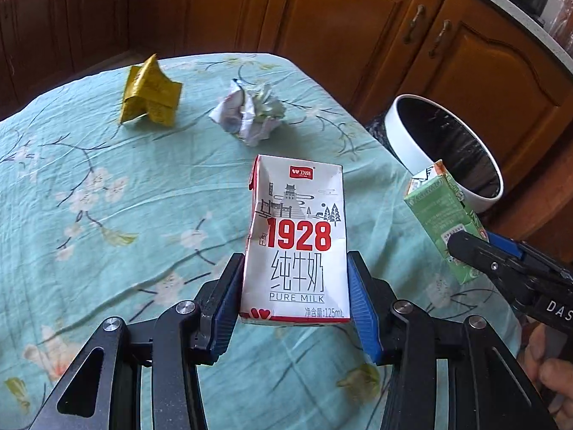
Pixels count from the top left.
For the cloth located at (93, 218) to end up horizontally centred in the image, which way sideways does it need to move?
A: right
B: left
A
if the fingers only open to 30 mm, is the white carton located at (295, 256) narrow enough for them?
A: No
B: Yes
A
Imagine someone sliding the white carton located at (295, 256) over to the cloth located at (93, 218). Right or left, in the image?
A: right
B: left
B
